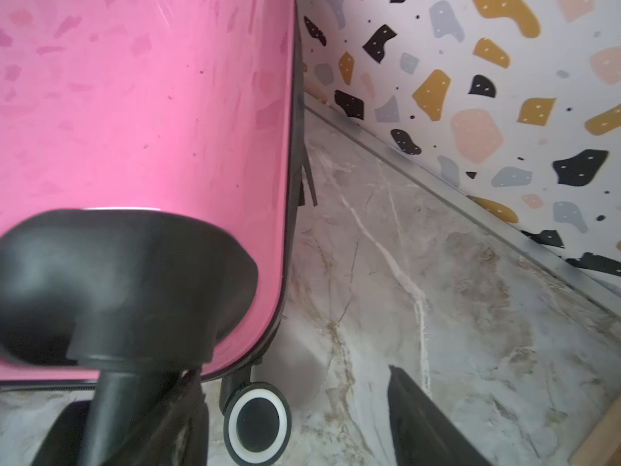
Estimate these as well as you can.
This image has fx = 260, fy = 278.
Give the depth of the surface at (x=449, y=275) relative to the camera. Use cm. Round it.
30 centimeters.
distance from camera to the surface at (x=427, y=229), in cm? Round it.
33 centimeters.
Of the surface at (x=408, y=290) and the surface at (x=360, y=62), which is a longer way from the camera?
The surface at (x=360, y=62).
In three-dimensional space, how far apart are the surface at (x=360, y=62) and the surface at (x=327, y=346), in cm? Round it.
32 centimeters.
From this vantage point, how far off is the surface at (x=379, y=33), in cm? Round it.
30 centimeters.
